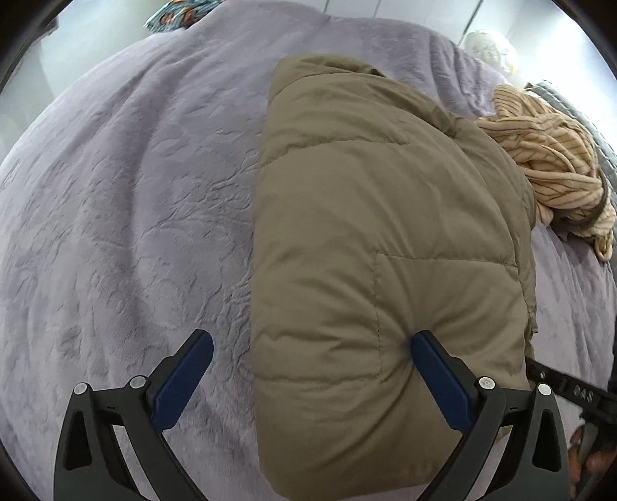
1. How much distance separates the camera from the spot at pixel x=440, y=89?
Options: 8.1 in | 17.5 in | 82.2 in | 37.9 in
17.5 in
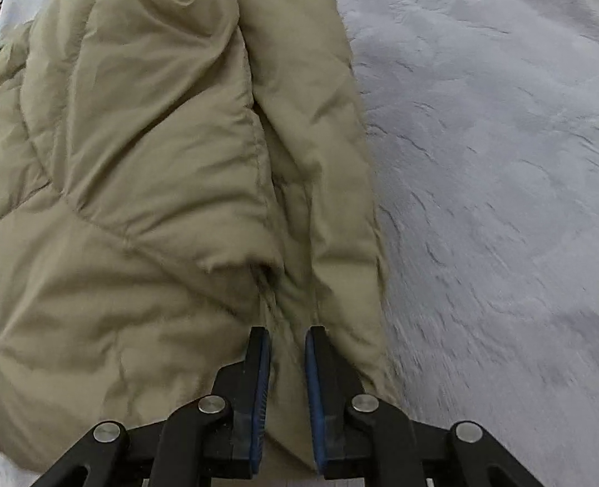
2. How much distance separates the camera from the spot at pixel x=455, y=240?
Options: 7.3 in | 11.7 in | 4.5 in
4.5 in
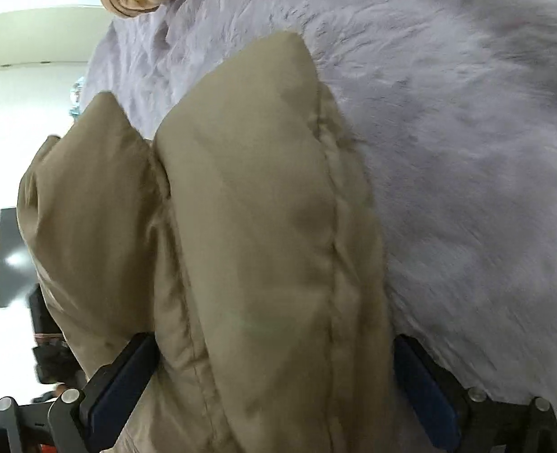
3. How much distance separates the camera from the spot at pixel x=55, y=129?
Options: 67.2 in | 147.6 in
67.2 in
